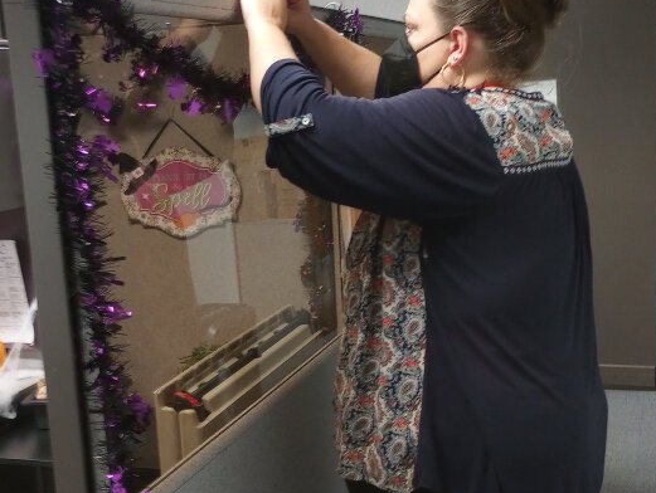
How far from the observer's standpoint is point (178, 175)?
1.28 meters

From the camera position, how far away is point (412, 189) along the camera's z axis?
1.08 meters

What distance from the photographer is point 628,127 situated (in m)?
3.83

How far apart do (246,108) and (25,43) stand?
56 centimetres

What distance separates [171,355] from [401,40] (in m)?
0.57

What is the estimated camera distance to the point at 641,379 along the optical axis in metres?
3.94

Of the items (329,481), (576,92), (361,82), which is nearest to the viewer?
(361,82)

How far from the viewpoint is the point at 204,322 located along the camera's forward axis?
1.36m

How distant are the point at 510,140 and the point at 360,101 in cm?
20

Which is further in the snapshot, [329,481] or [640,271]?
[640,271]

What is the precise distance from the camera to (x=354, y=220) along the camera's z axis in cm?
193

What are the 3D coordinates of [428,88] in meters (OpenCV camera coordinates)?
(0.13, -0.20, 1.14)

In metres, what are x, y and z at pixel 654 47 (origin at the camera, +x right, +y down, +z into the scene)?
(1.36, -0.83, 3.75)

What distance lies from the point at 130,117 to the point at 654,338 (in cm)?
331

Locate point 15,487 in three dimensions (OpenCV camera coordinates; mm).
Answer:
(-691, 534, 1931)

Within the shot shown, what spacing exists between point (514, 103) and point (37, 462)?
103 cm

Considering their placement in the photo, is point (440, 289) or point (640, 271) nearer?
point (440, 289)

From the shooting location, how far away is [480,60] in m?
1.21

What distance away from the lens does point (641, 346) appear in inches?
155

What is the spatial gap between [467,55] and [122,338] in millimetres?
593

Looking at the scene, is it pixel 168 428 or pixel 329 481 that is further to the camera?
pixel 329 481

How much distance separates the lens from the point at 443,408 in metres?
1.21

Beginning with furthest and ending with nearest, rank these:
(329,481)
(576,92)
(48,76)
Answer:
1. (576,92)
2. (329,481)
3. (48,76)
